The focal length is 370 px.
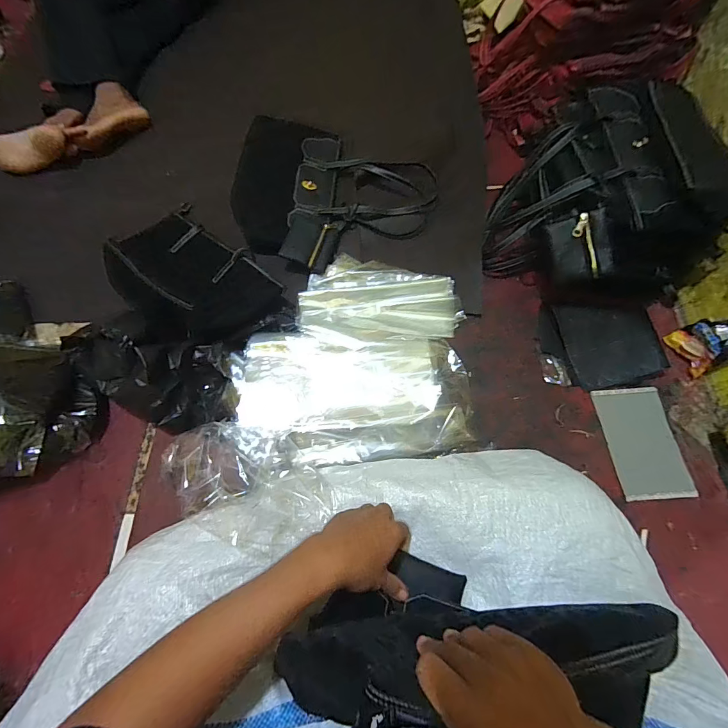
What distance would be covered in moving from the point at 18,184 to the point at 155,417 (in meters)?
1.003

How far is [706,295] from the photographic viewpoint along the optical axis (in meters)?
0.769

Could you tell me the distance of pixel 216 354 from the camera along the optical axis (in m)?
0.659

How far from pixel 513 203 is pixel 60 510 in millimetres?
1047

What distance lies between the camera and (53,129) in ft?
3.030

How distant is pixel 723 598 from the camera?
1.992 feet

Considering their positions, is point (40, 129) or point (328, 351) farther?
point (40, 129)

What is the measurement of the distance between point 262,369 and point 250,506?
317 millimetres

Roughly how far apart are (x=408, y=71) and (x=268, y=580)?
52.83 inches

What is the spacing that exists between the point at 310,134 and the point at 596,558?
1047 millimetres

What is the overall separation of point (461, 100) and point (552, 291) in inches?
26.96

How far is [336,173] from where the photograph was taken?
954mm

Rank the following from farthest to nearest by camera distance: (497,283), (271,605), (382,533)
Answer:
1. (497,283)
2. (382,533)
3. (271,605)

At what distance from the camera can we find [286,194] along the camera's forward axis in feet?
2.877

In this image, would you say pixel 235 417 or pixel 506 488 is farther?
pixel 235 417

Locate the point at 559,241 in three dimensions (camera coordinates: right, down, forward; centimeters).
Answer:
(36.4, -22.9, 69.2)

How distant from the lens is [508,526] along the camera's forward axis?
45.6 cm

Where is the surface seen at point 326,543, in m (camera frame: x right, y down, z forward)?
(-0.036, 0.172, 0.354)

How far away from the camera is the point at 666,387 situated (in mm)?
743

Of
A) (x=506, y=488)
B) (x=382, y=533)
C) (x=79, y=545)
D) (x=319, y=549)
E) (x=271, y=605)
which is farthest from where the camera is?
(x=79, y=545)

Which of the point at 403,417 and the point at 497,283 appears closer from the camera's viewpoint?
the point at 403,417

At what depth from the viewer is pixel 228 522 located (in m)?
0.438

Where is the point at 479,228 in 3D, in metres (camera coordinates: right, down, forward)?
(0.295, -0.346, 0.948)
